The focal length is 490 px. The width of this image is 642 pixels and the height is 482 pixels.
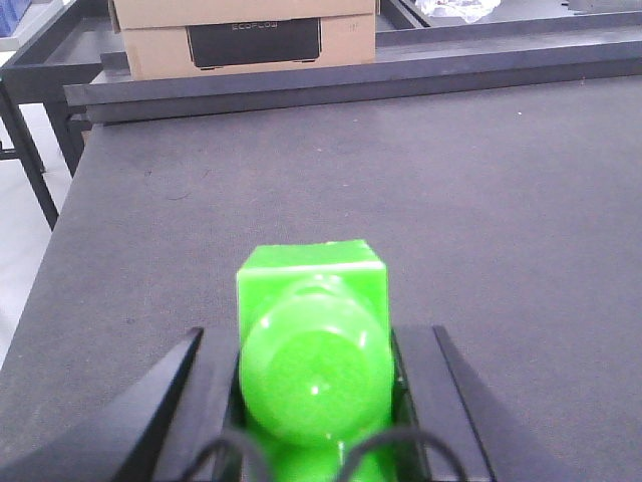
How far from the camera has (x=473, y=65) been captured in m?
1.018

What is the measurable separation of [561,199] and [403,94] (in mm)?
413

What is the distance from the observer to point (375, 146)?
879 mm

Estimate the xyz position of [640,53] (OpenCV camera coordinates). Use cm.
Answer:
(70.2, -35.0, 105.6)

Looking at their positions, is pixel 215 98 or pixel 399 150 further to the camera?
pixel 215 98

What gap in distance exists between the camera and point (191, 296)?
0.608m

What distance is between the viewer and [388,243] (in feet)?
2.209

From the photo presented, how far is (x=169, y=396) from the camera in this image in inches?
3.39

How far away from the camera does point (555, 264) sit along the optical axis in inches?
24.90

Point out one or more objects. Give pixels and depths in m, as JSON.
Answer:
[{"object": "green block", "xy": [312, 291], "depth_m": 0.096}]

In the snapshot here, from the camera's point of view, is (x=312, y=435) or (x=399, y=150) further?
(x=399, y=150)

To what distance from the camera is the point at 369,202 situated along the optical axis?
749 mm

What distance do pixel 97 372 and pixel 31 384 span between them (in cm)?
6.5

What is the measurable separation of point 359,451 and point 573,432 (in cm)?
45.5

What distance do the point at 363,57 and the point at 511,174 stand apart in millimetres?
389

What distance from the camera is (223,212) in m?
0.741

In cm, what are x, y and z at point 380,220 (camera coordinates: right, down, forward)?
(10.3, 0.3, 71.5)

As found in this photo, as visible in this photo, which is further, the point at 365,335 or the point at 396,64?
the point at 396,64
